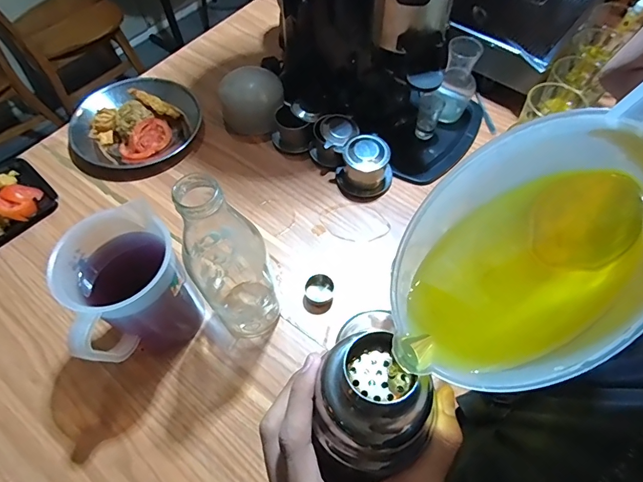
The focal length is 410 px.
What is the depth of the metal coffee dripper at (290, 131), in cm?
69.8
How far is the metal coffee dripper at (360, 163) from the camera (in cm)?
65.4
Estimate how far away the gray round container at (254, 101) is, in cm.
72.3
